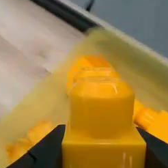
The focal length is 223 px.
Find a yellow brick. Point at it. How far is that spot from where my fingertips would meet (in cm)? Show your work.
Where the fingertips would meet: pixel (99, 135), depth ≈ 10.9 cm
Yellow brick: pixel (99, 137), depth ≈ 8.4 cm
Ahead = object depth − fingertip depth = 8.4 − 10.9 = -2.5 cm
Right of the fingertips ≈ -0.2 cm
Down from the fingertips ≈ -0.3 cm
Total distance = √(ahead² + right² + down²) = √((-2.5)² + (-0.2)² + (-0.3)²) = 2.5 cm
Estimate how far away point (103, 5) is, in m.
1.639
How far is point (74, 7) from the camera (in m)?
0.400
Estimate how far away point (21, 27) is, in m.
0.407
